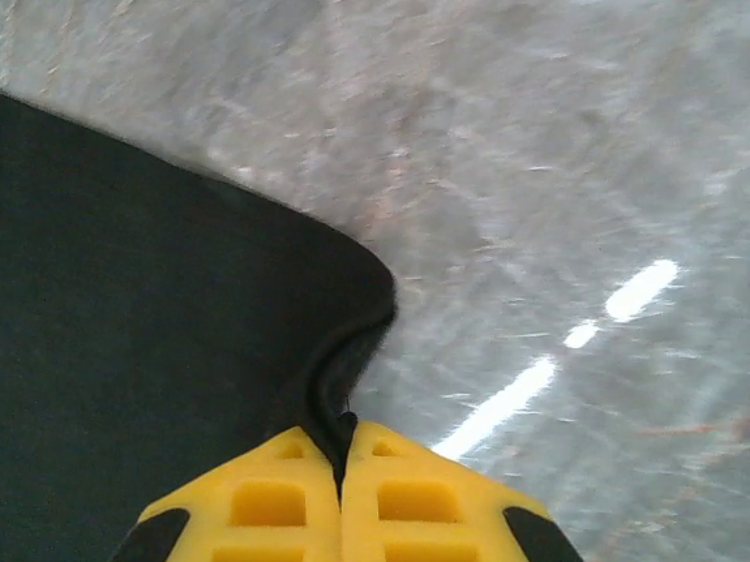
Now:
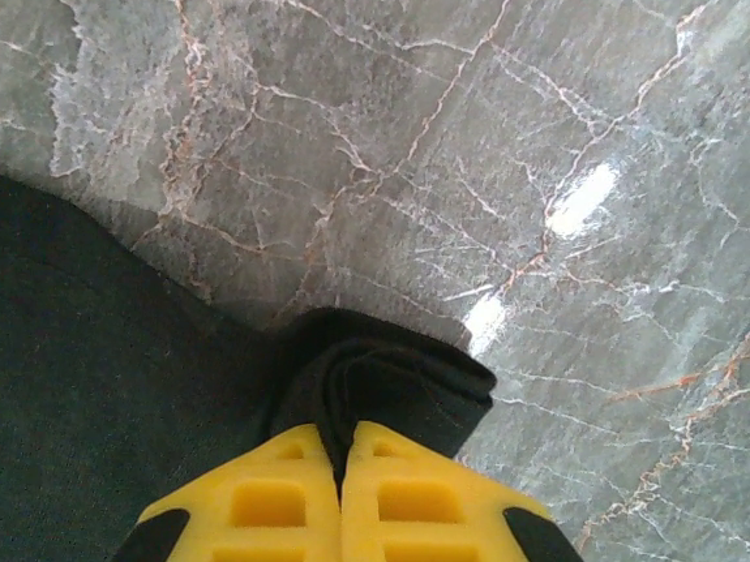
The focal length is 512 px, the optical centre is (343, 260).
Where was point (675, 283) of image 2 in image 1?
[699, 353]
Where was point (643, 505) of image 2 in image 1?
[662, 527]
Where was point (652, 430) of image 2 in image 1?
[673, 465]
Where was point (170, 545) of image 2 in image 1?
on the gripper
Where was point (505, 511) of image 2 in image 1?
on the gripper
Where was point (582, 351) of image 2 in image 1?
[624, 392]
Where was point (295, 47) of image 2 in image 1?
[460, 160]
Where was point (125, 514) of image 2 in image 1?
hidden
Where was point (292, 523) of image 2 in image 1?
on the gripper
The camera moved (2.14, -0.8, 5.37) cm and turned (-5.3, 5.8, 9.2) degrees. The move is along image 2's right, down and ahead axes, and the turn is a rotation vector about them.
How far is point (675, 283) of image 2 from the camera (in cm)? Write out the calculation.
Match in image 1: (699, 353)
Lens distortion: small
Corrected for the turn = (699, 353) rotated by (5.3, -5.8, -9.2) degrees = (631, 251)
Shift in x = 631 - 675 = -44 px
Pixels from centre = 631 - 343 = 288 px
Depth = (focal length * move right - pixels from centre * move ahead) / shift = (512 * 2.14 - 288 * 5.37) / (-44) = (1095.68 - 1546.56) / (-44) = -450.88 / (-44) = 10.2 cm
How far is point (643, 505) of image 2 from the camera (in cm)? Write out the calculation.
Match in image 1: (662, 527)
Lens distortion: small
Corrected for the turn = (662, 527) rotated by (5.3, -5.8, -9.2) degrees = (615, 412)
Shift in y = 412 - 505 = -93 px
Pixels from centre = 412 - 260 = 152 px
Depth = (focal length * move down - pixels from centre * move ahead) / shift = (512 * (-0.8) - 152 * 5.37) / (-93) = (-409.6 - 816.24) / (-93) = -1225.84 / (-93) = 13.2 cm
